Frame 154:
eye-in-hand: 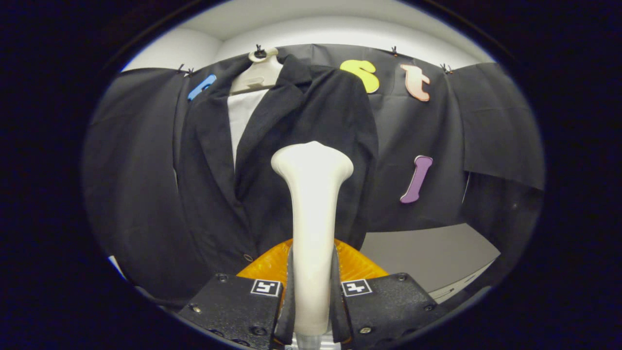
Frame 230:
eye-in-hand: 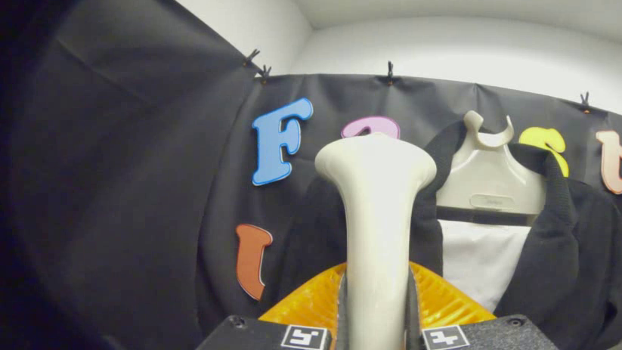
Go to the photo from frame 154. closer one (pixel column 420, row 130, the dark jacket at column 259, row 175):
dark jacket at column 259, row 175
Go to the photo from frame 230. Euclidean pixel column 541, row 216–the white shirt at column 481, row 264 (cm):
7.9
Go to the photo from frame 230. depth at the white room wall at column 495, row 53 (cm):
80.5
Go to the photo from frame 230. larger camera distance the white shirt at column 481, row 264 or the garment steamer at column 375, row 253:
white shirt
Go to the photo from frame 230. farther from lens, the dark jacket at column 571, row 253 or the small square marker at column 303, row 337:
dark jacket
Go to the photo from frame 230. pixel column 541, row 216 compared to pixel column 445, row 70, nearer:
pixel column 541, row 216
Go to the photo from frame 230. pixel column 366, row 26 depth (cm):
146.5
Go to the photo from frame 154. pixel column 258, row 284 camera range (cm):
6.0
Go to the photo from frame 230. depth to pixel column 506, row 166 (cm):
18.2
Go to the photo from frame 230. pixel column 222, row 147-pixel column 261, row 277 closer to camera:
pixel column 261, row 277
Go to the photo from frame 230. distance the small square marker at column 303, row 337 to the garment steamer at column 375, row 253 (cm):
5.9
